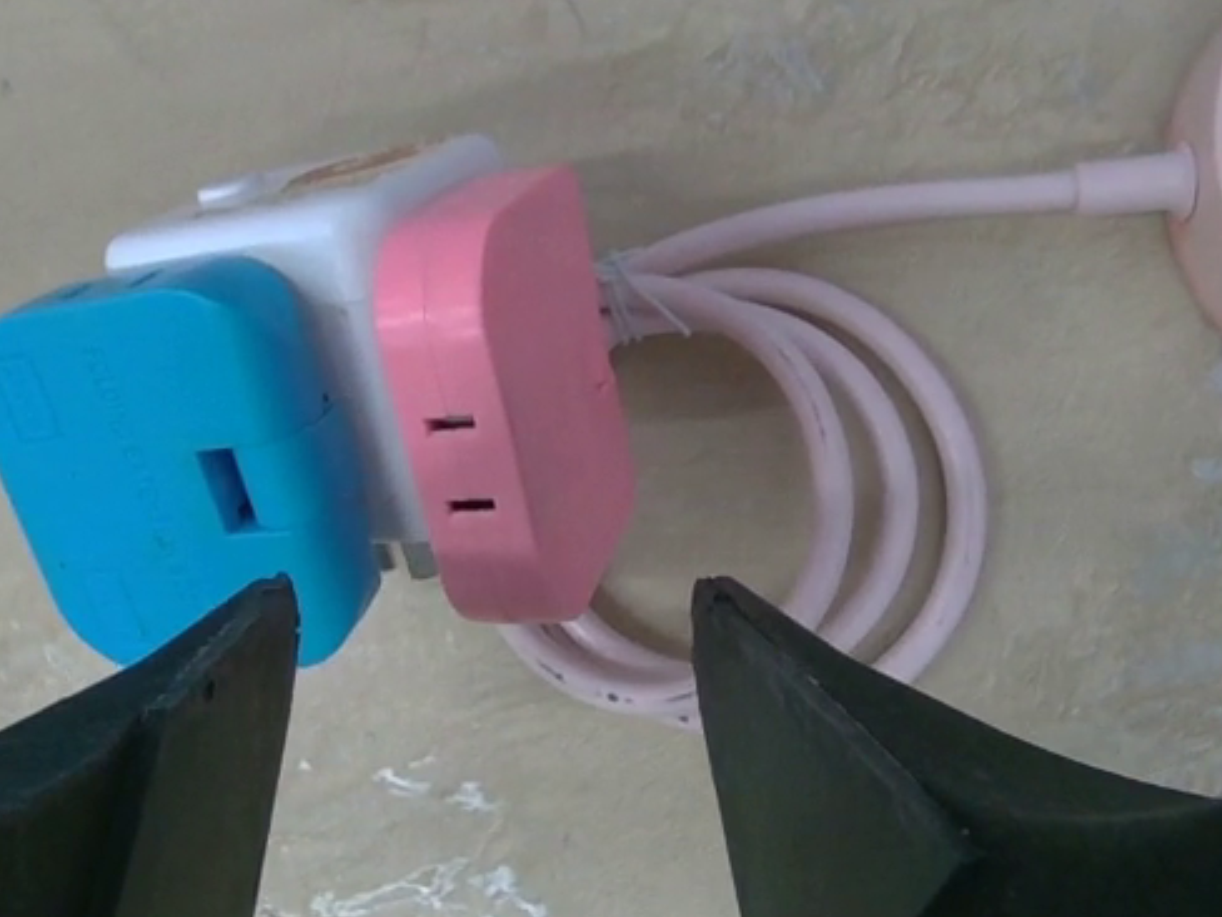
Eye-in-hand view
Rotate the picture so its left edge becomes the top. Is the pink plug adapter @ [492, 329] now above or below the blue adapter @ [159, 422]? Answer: below
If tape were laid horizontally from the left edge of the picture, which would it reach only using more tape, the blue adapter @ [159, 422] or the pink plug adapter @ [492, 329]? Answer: the pink plug adapter
